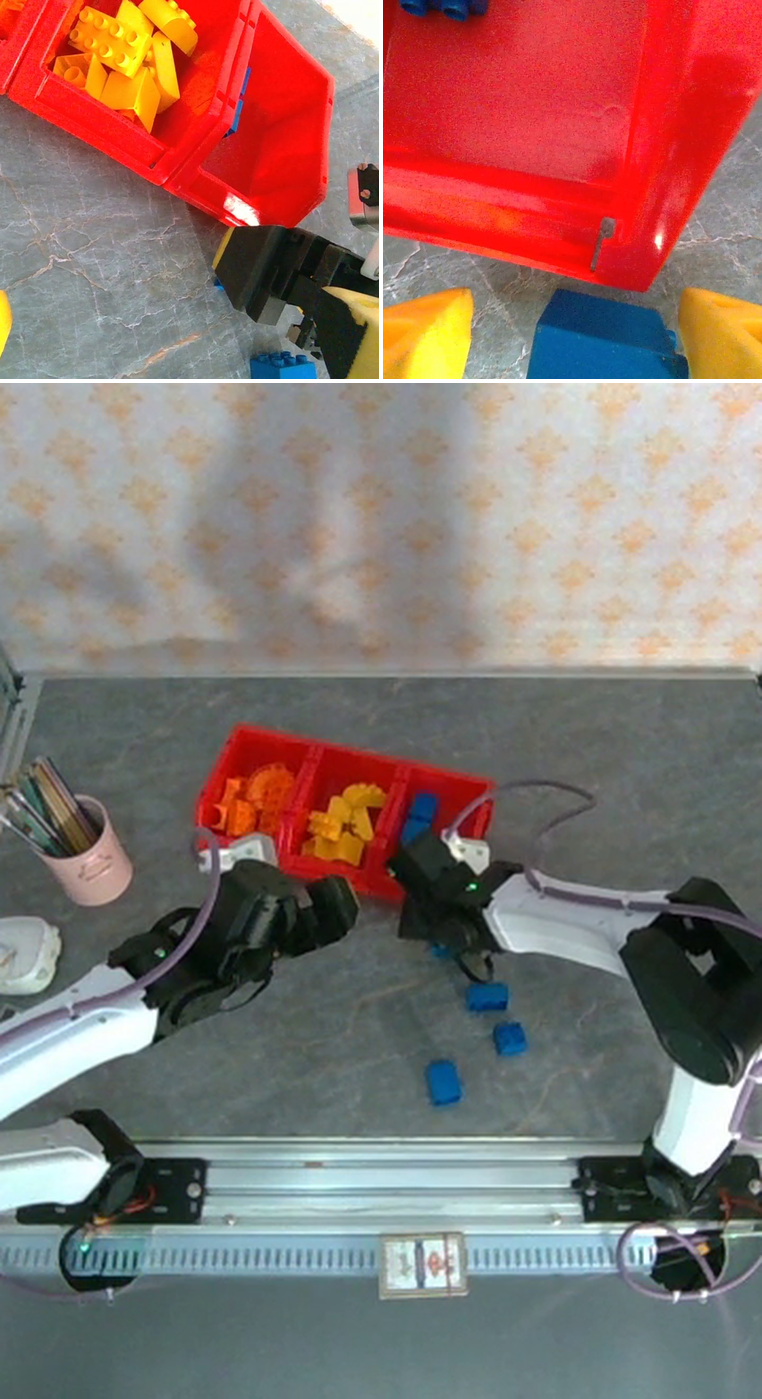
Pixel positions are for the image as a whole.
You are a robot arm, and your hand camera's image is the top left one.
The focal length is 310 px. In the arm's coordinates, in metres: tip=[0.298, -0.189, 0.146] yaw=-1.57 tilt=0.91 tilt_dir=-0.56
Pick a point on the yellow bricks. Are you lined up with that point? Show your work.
Yellow bricks: pixel (120, 55)
Going straight down, the gripper lands at: (46, 292)
Offset right in the picture ≈ 0.024 m
Offset up in the picture ≈ 0.158 m
Picture right, in the arm's axes = (cos(yaw), sin(yaw)) = (cos(-1.57), sin(-1.57)) = (0.001, -1.000)
Picture up, in the arm's axes = (-sin(yaw), cos(yaw)) = (1.000, 0.001)
Move = offset right × picture right + offset up × picture up = 0.024 × (0.001, -1.000) + 0.158 × (1.000, 0.001) = (0.158, -0.024) m
New position = tip + move = (0.298, -0.189) + (0.158, -0.024) = (0.456, -0.213) m
Length of the move = √(0.158² + (-0.024)²) = 0.160 m
Lined up (within 0.02 m)? 0.160 ≥ 0.02, so no
